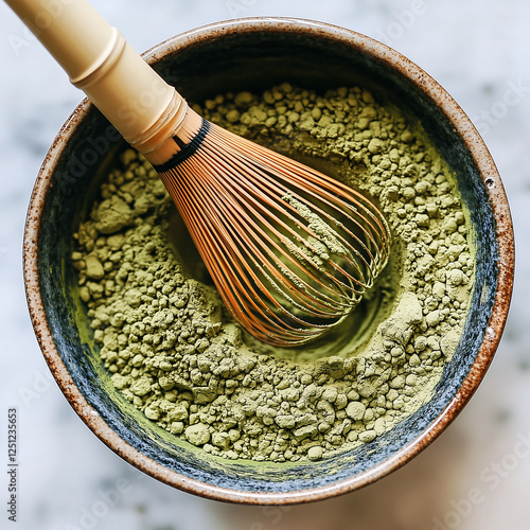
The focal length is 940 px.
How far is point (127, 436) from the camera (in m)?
0.245
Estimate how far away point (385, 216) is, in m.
0.260
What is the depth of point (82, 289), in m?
0.265
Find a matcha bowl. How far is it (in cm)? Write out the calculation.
Location: (258, 73)
Edges: (101, 438), (423, 73)
Apparent size = sqrt((423 - 101)^2 + (438 - 73)^2) = 487 px
Physical size: about 13.0 cm
Distance = focal length * physical size / apparent size = 940 * 13.0 / 487 = 25.1 cm
